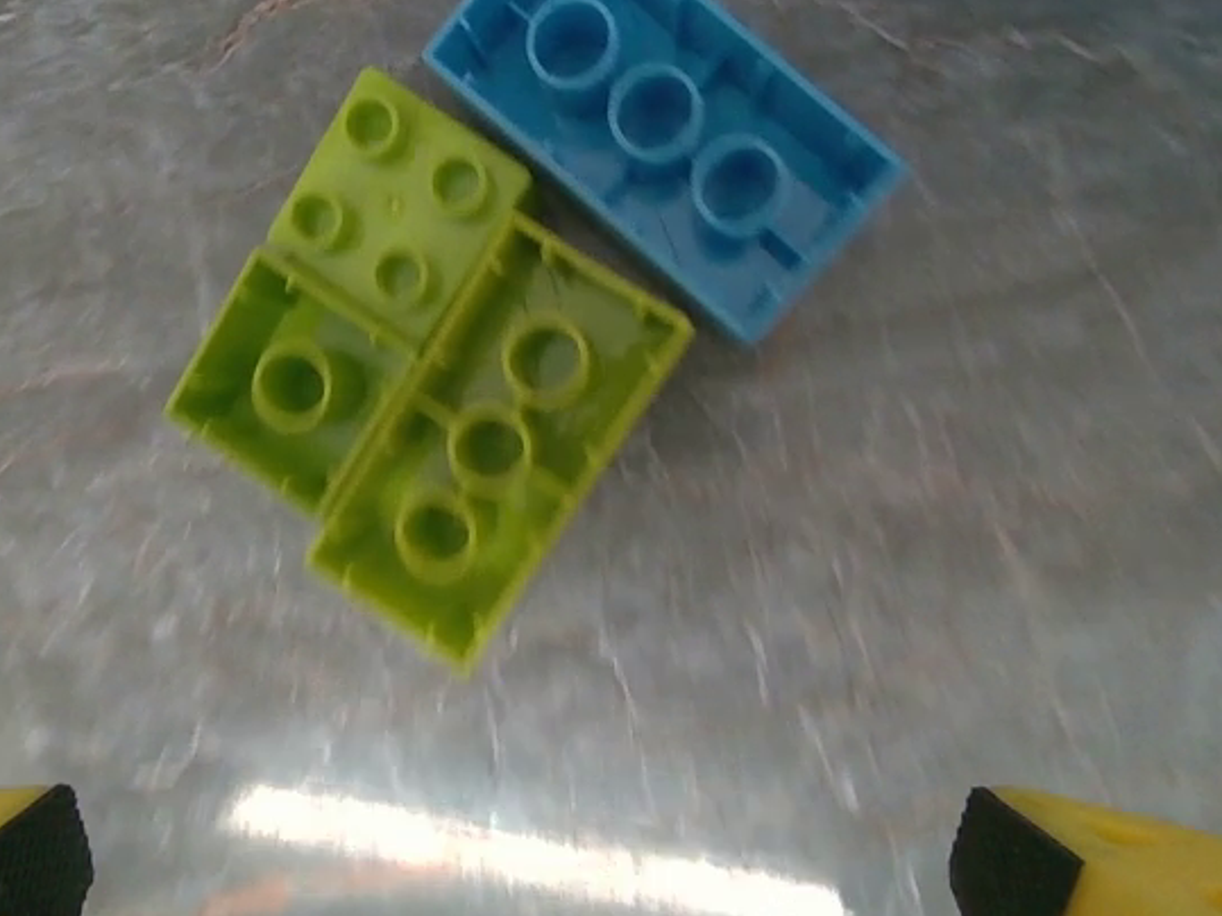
The true width of the small lime green brick located at 402,198 is 3.1 centimetres.
Along the camera's viewing axis, the small lime green brick located at 402,198 is 13.5 centimetres out.
